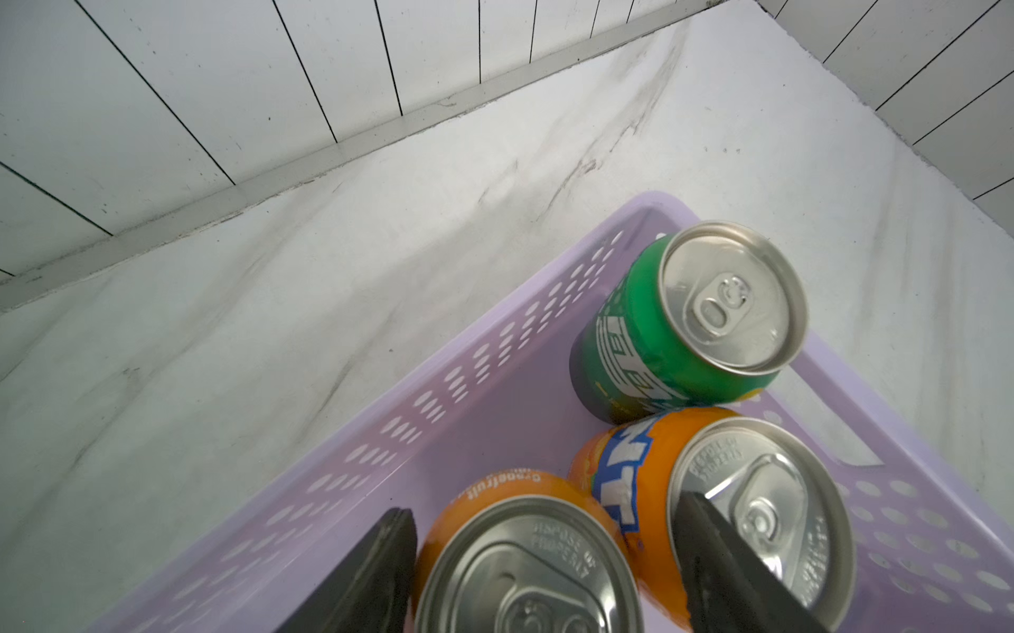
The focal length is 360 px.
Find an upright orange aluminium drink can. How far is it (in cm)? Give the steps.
Position in the image: (526, 570)
Endpoints: (422, 550), (623, 550)
Span in pixels = 623 - 422 = 201 px
True span ≈ 4.9 cm
Depth = focal length * true span / span in pixels = 360 * 4.9 / 201 = 8.8 cm
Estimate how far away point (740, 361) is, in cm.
11.4
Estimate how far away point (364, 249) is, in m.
0.22
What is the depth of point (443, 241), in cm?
23.0
